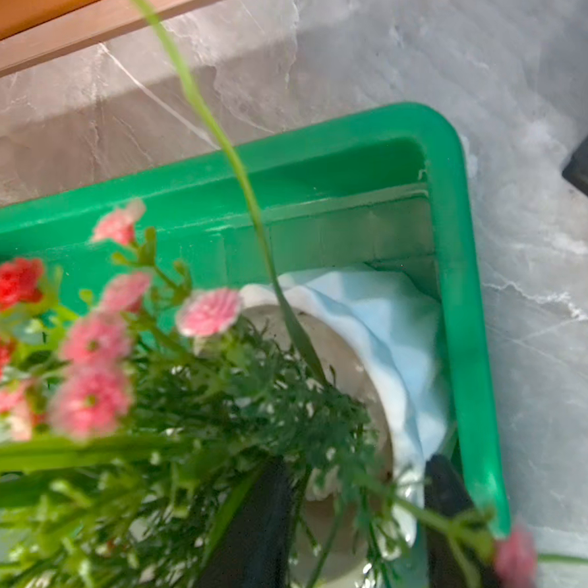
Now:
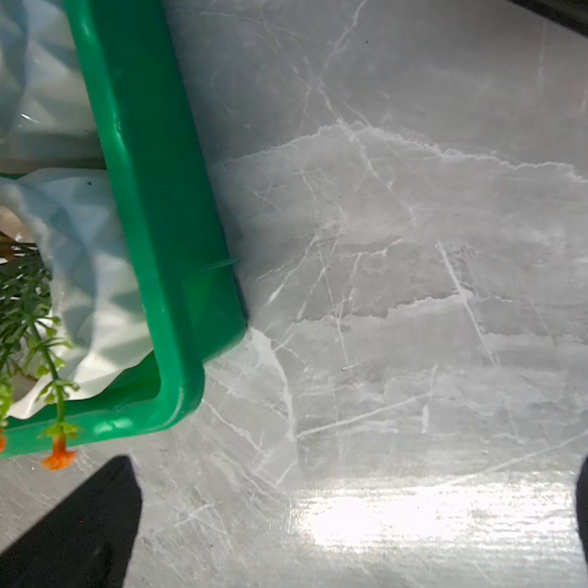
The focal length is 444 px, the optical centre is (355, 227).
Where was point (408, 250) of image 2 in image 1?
out of view
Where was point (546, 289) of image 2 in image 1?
out of view
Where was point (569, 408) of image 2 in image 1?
out of view
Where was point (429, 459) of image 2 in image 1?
out of view
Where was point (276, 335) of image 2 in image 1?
out of view
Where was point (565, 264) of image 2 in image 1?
out of view
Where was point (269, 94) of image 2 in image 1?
out of view
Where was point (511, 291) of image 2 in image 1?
out of view
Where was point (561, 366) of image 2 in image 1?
out of view
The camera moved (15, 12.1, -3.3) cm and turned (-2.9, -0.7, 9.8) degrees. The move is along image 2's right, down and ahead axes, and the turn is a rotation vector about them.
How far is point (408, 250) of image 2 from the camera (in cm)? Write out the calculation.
In image 1: out of view, so can't triangulate
Depth ≈ 18.9 cm
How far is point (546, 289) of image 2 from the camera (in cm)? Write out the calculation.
In image 1: out of view, so can't triangulate
Depth ≈ 17.0 cm
